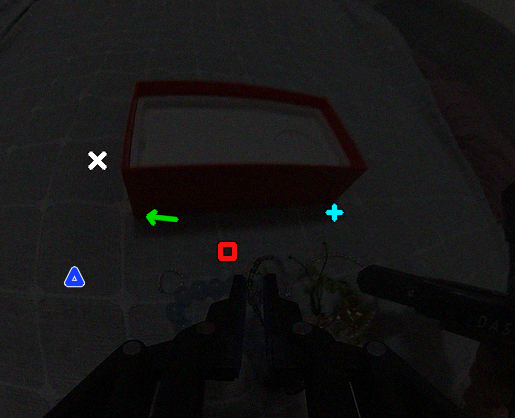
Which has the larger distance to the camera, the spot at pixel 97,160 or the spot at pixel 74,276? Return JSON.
{"result": "spot at pixel 97,160"}
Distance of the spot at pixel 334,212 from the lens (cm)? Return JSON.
{"result_cm": 21.7}
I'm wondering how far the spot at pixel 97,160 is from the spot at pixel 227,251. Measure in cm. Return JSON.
{"result_cm": 13.7}
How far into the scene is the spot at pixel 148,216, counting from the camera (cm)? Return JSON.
{"result_cm": 15.9}
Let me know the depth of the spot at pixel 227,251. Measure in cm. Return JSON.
{"result_cm": 16.7}
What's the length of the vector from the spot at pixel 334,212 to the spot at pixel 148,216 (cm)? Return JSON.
{"result_cm": 16.4}
